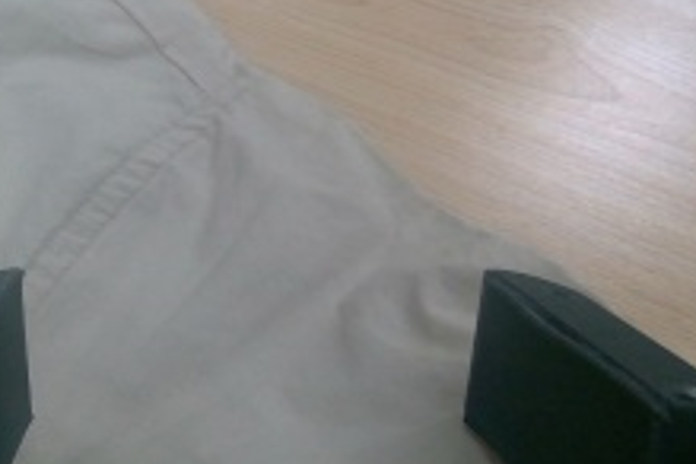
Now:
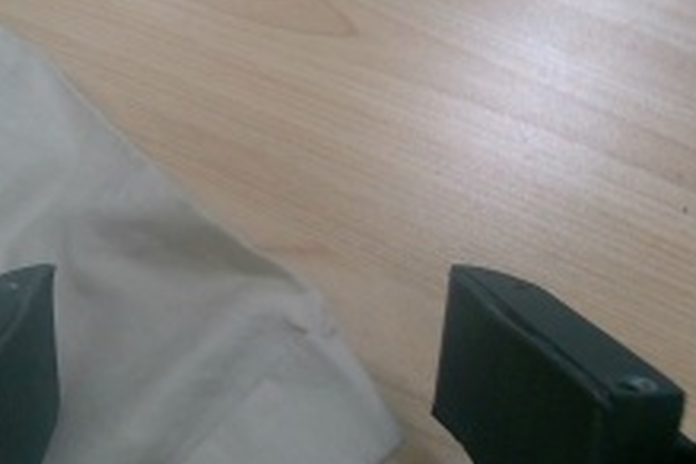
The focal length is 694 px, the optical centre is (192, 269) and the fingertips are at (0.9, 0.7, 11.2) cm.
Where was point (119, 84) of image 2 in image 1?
[403, 146]
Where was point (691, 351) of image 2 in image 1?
out of view
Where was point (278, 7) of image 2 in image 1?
[538, 70]
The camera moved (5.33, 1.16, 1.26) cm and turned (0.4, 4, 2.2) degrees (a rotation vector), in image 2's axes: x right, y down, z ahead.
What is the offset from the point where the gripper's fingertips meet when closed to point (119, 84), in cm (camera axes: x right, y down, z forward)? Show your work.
In image 1: (403, 146)
Lens distortion: small
Without the rotation = (403, 146) rotated by (-0.4, -4, -2.2) degrees = (346, 146)
Disparity in x = 346 - 119 = 227 px
Pixels from centre = 346 - 192 = 154 px
Depth = (focal length × move right - pixels from centre × move ahead) / disparity = (694 × 5.33 - 154 × 1.26) / 227 = (3699.02 - 194.04) / 227 = 3504.98 / 227 = 15.4 cm
Right of the camera = (x - centre x) × depth / focal length = (119 - 192) × 15.4 / 694 = -1.6 cm
Down from the camera = (y - centre y) × depth / focal length = (84 - 269) × 15.4 / 694 = -4.1 cm
Offset = (right, down, depth) - fingertips = (-1.6, -4.1, 15.4) - (0.9, 0.7, 11.2) = (-2.5, -4.8, 4.2) cm
Between the fingers? no
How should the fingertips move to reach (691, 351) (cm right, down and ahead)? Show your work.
In image 1: out of view, so can't triangulate
Depth ≈ 12.6 cm
Right of the camera = (x - centre x) × depth / focal length = (691 - 192) × 12.6 / 694 = 9.1 cm
Down from the camera = (y - centre y) × depth / focal length = (351 - 269) × 12.6 / 694 = 1.5 cm
Offset = (right, down, depth) - fingertips = (9.1, 1.5, 12.6) - (0.9, 0.7, 11.2) = (8.2, 0.8, 1.4) cm
Between the fingers? no
